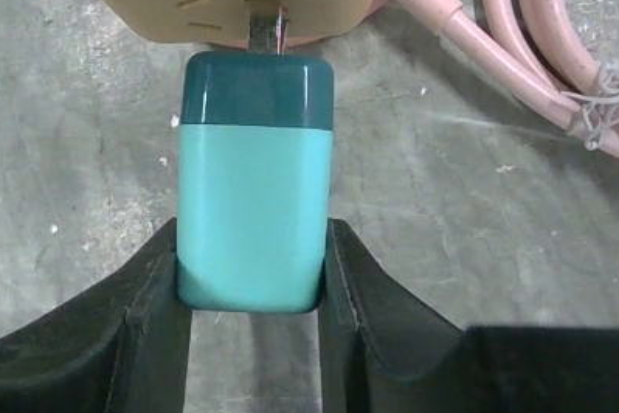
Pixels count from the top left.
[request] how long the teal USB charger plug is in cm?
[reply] 4.5 cm
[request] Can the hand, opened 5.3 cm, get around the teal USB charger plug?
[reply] yes
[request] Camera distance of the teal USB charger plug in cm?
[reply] 11.9 cm
